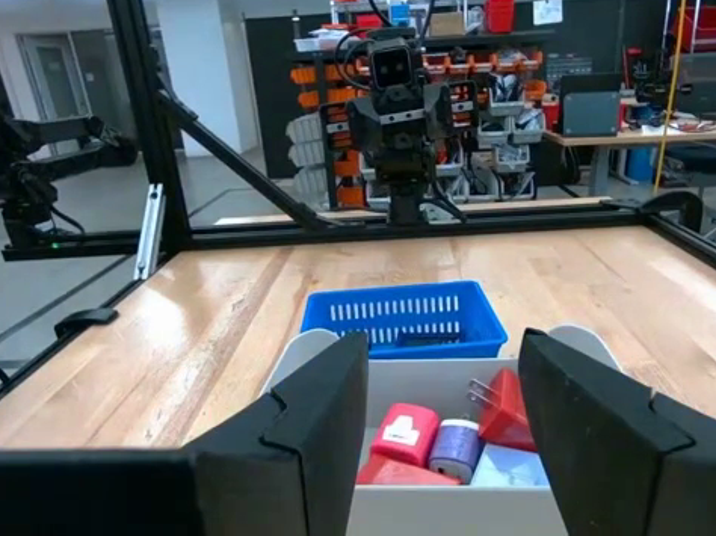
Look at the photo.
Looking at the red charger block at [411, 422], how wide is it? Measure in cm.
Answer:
About 3.3 cm
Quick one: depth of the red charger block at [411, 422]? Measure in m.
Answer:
About 0.301 m
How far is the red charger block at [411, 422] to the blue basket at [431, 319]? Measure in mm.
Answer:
About 147 mm
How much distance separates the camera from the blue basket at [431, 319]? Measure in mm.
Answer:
About 438 mm
